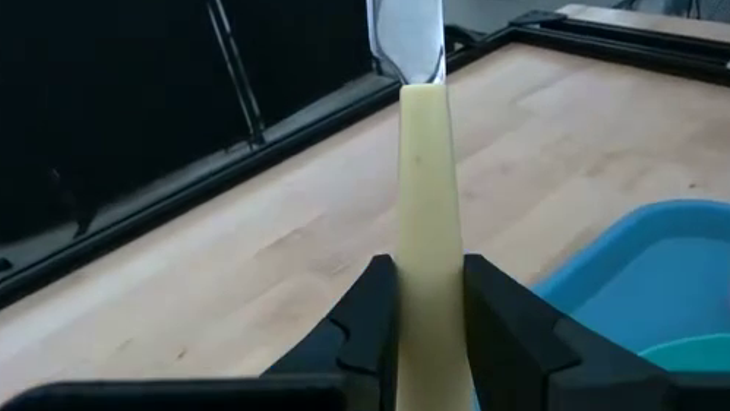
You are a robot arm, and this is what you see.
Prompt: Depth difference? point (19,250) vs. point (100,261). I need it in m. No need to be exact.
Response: 1.7 meters

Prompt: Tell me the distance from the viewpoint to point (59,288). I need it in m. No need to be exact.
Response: 0.4 meters

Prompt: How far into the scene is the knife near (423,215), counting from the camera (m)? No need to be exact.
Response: 0.1 meters

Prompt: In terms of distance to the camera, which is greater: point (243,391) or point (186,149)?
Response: Point (186,149)

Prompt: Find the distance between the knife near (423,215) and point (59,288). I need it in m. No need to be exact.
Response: 0.4 meters

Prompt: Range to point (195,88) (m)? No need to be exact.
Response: 2.2 meters

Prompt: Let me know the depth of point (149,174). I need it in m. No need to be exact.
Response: 2.3 meters

